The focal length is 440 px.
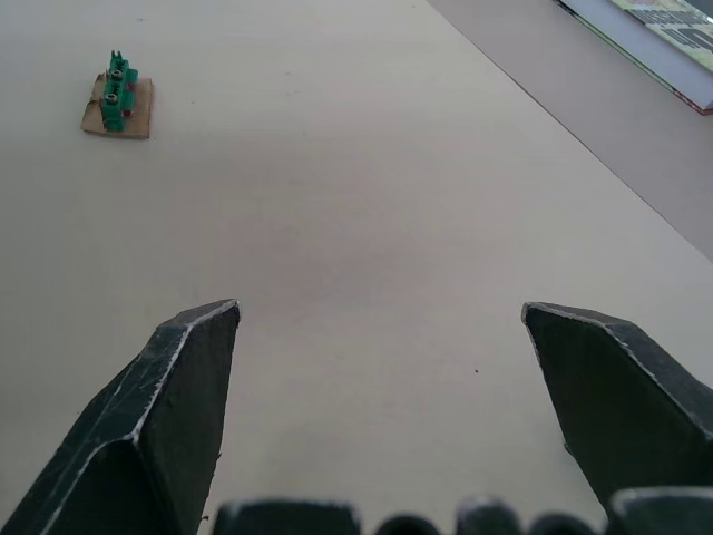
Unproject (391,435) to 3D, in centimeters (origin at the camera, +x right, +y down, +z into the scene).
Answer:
(1.2, 6.0, 15.5)

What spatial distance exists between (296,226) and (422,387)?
9.1 cm

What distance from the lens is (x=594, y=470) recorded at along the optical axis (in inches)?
3.16

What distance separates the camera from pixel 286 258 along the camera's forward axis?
0.19 m

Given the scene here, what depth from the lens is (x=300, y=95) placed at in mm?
269

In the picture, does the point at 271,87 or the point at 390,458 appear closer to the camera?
the point at 390,458

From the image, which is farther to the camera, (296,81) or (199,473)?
(296,81)

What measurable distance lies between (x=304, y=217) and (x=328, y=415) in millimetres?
96

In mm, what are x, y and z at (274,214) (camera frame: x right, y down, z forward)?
(-40, -25, 206)

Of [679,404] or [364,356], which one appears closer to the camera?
[679,404]

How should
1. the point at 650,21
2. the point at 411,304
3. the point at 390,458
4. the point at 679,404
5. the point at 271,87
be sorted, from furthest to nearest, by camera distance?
the point at 650,21 → the point at 271,87 → the point at 411,304 → the point at 390,458 → the point at 679,404

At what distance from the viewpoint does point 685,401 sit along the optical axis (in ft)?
0.20

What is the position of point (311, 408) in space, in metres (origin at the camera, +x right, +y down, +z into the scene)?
(-0.016, 0.049, 0.150)

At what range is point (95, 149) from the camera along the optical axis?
20.1cm

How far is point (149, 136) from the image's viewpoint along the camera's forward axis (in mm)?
215

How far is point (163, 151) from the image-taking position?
0.21 meters

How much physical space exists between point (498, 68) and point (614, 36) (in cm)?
22.0

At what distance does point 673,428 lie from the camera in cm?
6.1

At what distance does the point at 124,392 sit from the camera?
62mm

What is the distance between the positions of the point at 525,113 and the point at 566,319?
0.29m

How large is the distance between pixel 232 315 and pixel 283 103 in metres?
0.19

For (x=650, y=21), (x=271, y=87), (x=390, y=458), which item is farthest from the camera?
(x=650, y=21)

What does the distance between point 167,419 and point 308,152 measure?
195mm
